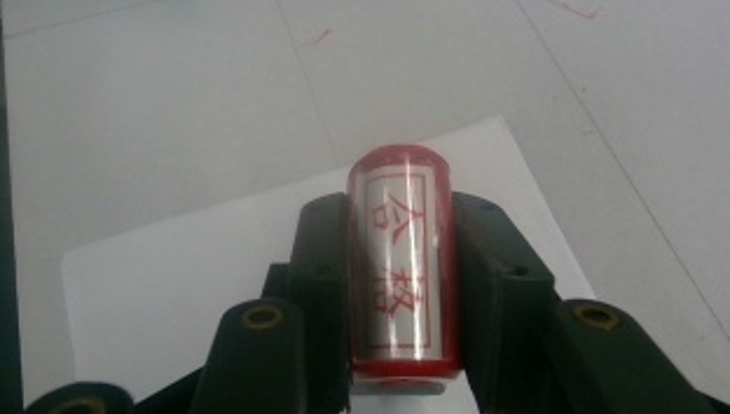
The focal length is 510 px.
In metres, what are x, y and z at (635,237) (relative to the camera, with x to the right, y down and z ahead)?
(0.086, 0.010, 0.164)

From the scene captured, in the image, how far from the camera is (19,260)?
0.157 meters

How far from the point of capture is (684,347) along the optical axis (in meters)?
0.150

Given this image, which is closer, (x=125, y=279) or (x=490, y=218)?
(x=490, y=218)

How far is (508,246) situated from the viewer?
8.5cm

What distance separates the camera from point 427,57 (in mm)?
194

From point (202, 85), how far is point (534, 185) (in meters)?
0.124

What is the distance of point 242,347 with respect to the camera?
6.4cm

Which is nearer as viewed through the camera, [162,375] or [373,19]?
[162,375]

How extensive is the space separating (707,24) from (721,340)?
12.6 centimetres

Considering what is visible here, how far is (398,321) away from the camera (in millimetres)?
87

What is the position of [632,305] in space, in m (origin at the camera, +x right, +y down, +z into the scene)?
(0.081, 0.030, 0.155)

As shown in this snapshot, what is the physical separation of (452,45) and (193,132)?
0.103 meters

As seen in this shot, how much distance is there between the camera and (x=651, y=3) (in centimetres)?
20.6

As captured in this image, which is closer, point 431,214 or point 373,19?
point 431,214

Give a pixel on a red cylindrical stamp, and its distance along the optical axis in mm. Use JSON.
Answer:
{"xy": [401, 267], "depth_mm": 91}

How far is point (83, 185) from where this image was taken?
16.9 centimetres

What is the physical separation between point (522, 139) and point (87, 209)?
15.0 cm
